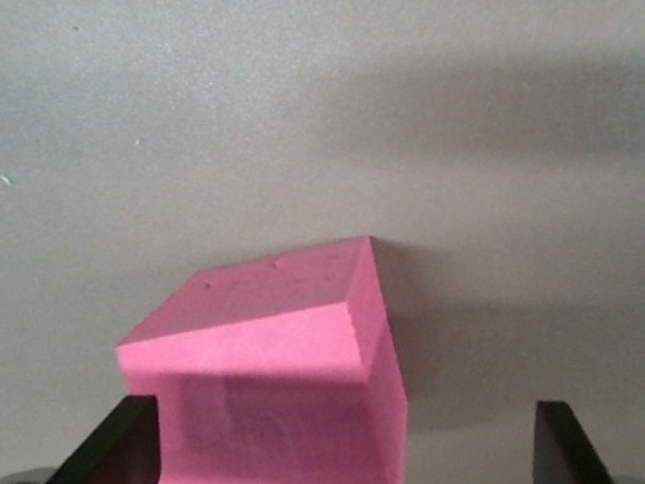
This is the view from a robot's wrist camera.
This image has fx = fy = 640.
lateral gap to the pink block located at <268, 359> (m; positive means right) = -0.018
